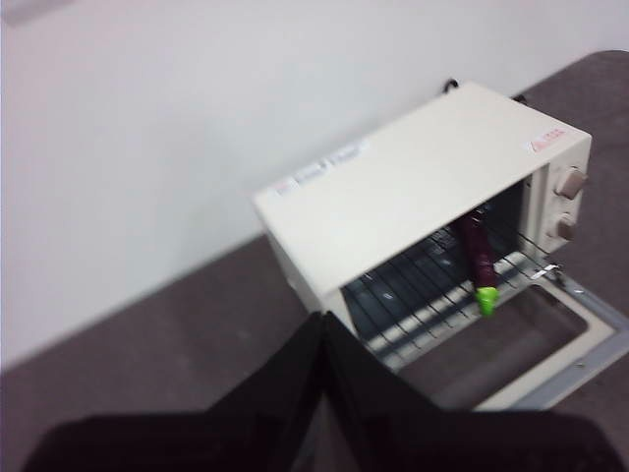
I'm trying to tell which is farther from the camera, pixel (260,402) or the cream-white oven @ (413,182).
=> It would be the cream-white oven @ (413,182).
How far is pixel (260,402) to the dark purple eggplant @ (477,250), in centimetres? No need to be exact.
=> The distance is about 51 cm.
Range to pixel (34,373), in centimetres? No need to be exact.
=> Maybe 73 cm.
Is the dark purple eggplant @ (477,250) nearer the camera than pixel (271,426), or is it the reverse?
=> Pixel (271,426) is in front.
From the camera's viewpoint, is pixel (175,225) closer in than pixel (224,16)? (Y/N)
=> N
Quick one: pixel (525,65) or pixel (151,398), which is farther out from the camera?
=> Pixel (525,65), I'd say.
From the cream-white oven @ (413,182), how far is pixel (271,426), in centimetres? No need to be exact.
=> 48 cm or so.
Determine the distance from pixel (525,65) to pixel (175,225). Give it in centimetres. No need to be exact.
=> Around 76 cm, point to point.
